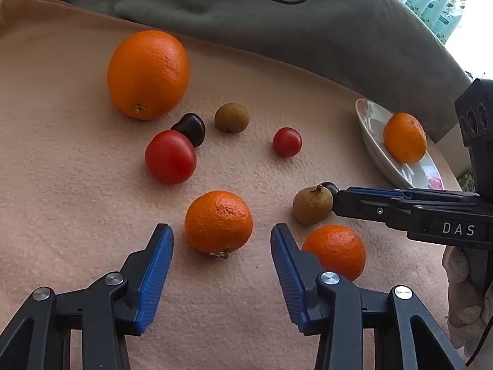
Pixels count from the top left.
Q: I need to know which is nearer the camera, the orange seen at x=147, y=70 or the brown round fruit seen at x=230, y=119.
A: the orange
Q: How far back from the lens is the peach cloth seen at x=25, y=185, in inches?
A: about 4.7 in
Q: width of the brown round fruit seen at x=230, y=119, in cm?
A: about 2.9 cm
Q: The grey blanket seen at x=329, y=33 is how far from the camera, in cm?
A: about 27.3 cm
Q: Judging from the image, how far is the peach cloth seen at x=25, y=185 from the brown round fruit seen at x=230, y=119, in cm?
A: about 15.7 cm
